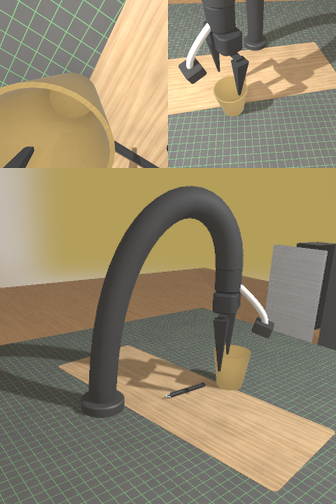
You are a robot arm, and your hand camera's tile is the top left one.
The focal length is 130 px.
Prompt: distance from fingertips to the cup at (48, 125) in inches?
Response: Approx. 2.7 inches.

Prompt: Move the jaws to point at the pen at (135, 158): how far each way in inches?
Response: Right by 1.8 inches and down by 2.8 inches.

Prompt: What distance along the pointing axis separates the jaws from the pen at (135, 158) in inches?
Response: Approx. 2.2 inches.

